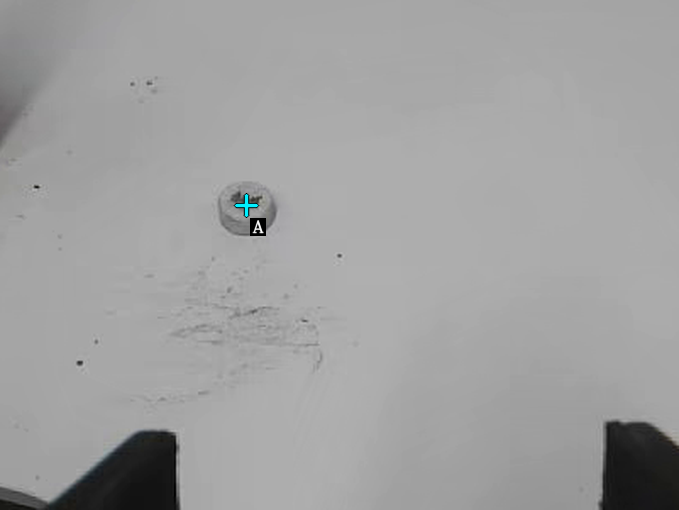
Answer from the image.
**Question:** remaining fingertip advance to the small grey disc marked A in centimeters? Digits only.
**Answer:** 33.3

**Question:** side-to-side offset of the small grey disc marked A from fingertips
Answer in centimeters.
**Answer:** left: 7.5

